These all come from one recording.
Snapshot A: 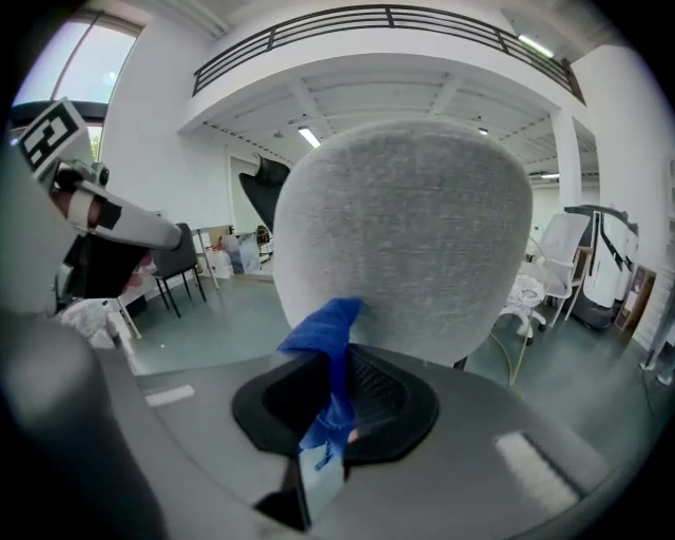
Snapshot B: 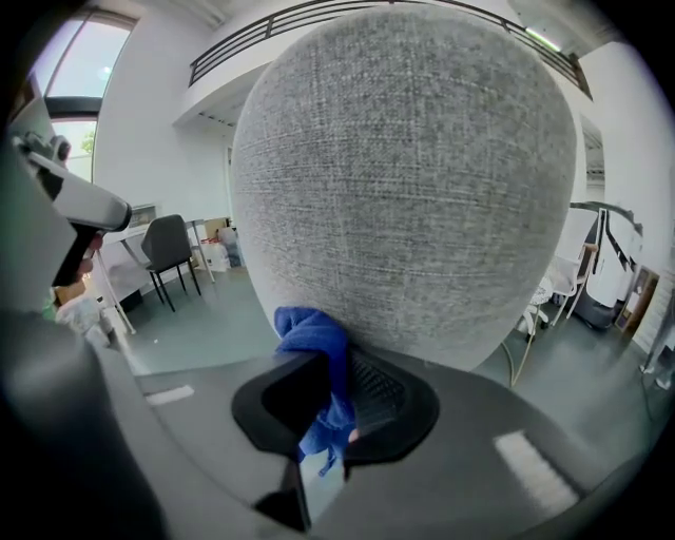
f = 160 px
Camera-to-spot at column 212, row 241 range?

6.5 ft

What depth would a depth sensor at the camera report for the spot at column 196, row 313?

3.4 ft

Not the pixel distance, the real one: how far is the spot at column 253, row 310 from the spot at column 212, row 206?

8.6 ft

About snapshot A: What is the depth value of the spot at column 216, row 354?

2.6 ft

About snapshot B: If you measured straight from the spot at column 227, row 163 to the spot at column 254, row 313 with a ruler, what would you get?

11.0 ft

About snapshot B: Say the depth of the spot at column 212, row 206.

8.0 ft

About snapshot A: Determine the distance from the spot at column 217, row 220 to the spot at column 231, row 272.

3.7 ft

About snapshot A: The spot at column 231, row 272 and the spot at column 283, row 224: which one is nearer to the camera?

The spot at column 283, row 224

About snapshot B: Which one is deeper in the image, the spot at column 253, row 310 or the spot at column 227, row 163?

The spot at column 227, row 163

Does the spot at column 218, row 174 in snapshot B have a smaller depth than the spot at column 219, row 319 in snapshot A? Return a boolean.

False

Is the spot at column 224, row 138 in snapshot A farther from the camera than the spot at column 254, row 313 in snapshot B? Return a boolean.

True

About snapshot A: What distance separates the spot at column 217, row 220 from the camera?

8.6 ft

